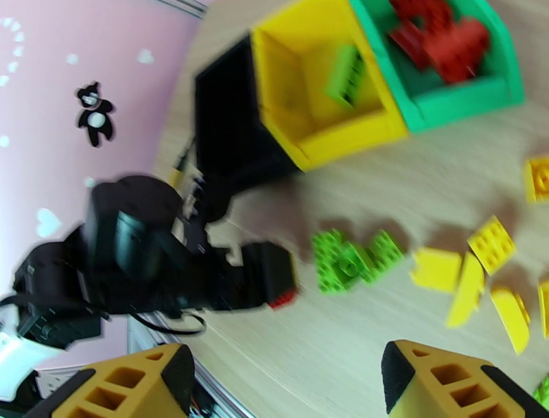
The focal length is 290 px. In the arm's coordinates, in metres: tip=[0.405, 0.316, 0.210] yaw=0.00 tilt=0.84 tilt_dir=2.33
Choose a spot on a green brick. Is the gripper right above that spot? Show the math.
Green brick: pixel (344, 73)
Spot straight below the gripper: (416, 282)
Offset right in the picture ≈ -0.046 m
Offset up in the picture ≈ 0.209 m
Picture right, in the arm's axes = (cos(yaw), sin(yaw)) = (cos(0.00), sin(0.00)) = (1.000, 0.000)
Picture up, in the arm's axes = (-sin(yaw), cos(yaw)) = (0.000, 1.000)
Move = offset right * picture right + offset up * picture up = -0.046 * (1.000, 0.000) + 0.209 * (0.000, 1.000) = (-0.046, 0.209) m
Target = tip + move = (0.405, 0.316) + (-0.046, 0.209) = (0.359, 0.525) m
Distance to move = sqrt((-0.046)^2 + 0.209^2) = 0.214 m
Lined up (within 0.02 m)? 0.214 >= 0.02, so no
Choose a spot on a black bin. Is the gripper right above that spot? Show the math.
Black bin: pixel (226, 131)
Spot straight below the gripper: (416, 282)
Offset right in the picture ≈ -0.234 m
Offset up in the picture ≈ 0.194 m
Picture right, in the arm's axes = (cos(yaw), sin(yaw)) = (cos(0.00), sin(0.00)) = (1.000, 0.000)
Picture up, in the arm's axes = (-sin(yaw), cos(yaw)) = (0.000, 1.000)
Move = offset right * picture right + offset up * picture up = -0.234 * (1.000, 0.000) + 0.194 * (0.000, 1.000) = (-0.234, 0.194) m
Target = tip + move = (0.405, 0.316) + (-0.234, 0.194) = (0.171, 0.510) m
Distance to move = sqrt((-0.234)^2 + 0.194^2) = 0.304 m
Lined up (within 0.02 m)? 0.304 >= 0.02, so no
